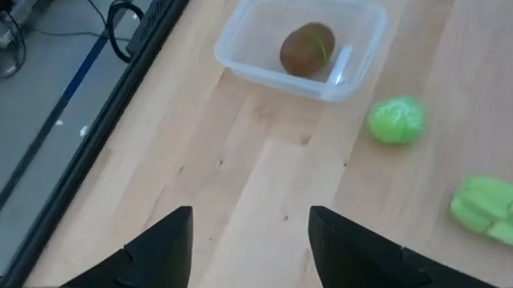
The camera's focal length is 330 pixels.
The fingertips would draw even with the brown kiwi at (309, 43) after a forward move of 29 cm.
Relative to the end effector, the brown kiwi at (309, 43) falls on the right.
